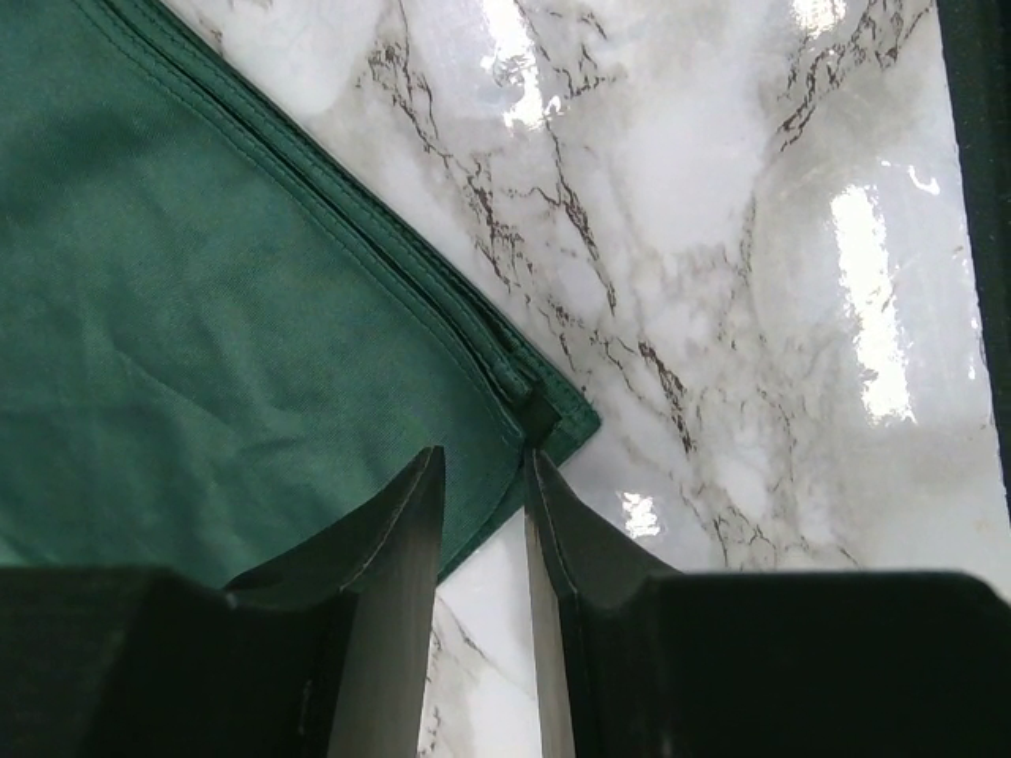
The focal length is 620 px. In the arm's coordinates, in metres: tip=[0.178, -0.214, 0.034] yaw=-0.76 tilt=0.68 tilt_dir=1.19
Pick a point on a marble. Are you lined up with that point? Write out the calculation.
Marble: pixel (703, 193)
Where the gripper would land if lowered straight down: (506, 440)
Offset right in the image ≈ 0.046 m
Offset up in the image ≈ 0.063 m
Image right, in the arm's axes = (cos(yaw), sin(yaw)) = (cos(-0.76), sin(-0.76)) = (0.725, -0.689)
Image up, in the arm's axes = (-sin(yaw), cos(yaw)) = (0.689, 0.725)
Move = offset right × image right + offset up × image up = 0.046 × (0.725, -0.689) + 0.063 × (0.689, 0.725) = (0.077, 0.014) m
New position = tip + move = (0.178, -0.214) + (0.077, 0.014) = (0.255, -0.200) m
Length of the move = √(0.077² + 0.014²) = 0.078 m
Lined up (within 0.02 m)? 0.078 ≥ 0.02, so no
